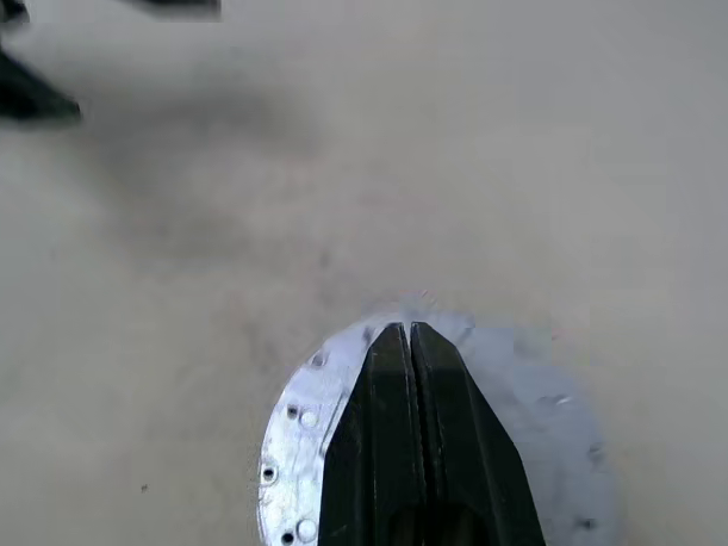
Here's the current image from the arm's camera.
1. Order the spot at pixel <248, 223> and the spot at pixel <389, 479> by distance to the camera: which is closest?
the spot at pixel <389, 479>
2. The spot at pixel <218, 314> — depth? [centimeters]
approximately 17.4 cm
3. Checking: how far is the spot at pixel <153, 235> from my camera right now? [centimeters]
approximately 19.0 cm
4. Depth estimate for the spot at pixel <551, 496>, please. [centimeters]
approximately 9.6 cm
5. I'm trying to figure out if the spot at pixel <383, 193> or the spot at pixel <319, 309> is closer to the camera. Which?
the spot at pixel <319, 309>
